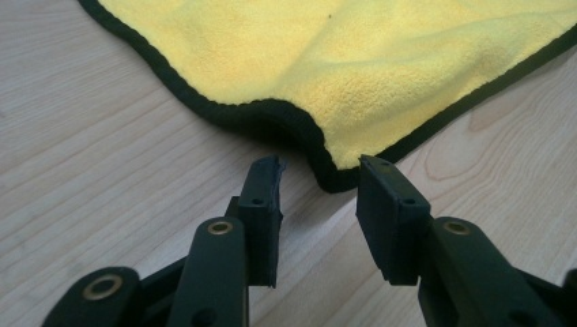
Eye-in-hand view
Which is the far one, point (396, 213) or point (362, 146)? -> point (362, 146)
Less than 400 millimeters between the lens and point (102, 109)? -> yes
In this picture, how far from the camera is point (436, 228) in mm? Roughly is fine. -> 70 millimeters
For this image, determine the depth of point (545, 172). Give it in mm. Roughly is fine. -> 151 millimeters
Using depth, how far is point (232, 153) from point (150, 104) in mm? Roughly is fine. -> 54 millimeters
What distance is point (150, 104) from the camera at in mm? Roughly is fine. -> 156 millimeters
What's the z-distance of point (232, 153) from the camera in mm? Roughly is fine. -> 145 millimeters
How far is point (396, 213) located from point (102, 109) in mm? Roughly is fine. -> 152 millimeters
